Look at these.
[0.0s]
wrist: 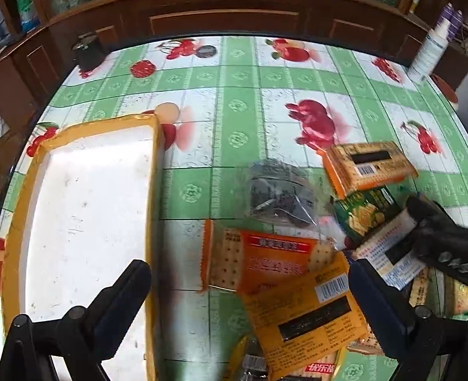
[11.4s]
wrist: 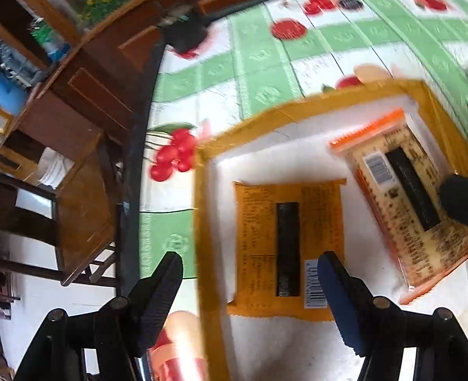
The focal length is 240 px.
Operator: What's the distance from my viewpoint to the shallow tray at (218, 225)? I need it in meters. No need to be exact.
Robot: 0.17 meters
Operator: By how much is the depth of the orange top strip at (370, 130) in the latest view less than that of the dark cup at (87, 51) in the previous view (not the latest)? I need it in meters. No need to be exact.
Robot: 0.17 meters
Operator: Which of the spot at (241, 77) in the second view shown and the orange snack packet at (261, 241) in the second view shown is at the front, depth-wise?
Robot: the orange snack packet at (261, 241) in the second view shown
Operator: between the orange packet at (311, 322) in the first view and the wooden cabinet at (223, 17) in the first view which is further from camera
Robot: the wooden cabinet
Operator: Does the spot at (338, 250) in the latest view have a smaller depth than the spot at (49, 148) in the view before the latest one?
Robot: yes
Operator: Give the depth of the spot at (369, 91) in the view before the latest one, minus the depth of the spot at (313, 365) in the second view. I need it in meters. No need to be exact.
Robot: 0.20 meters
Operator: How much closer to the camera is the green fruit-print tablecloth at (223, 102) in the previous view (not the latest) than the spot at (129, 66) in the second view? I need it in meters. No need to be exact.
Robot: 0.64 meters
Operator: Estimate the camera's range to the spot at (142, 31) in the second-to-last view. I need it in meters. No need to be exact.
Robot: 0.85 meters
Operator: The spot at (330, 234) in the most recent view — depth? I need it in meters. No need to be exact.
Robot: 0.13 meters
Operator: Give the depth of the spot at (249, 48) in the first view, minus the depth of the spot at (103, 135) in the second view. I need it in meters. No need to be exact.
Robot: -0.39 meters
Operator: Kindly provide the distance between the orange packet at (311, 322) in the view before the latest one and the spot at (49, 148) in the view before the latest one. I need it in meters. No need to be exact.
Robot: 0.34 meters
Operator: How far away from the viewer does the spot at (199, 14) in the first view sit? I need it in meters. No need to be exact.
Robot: 0.80 meters
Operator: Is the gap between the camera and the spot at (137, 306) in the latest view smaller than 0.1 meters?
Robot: yes
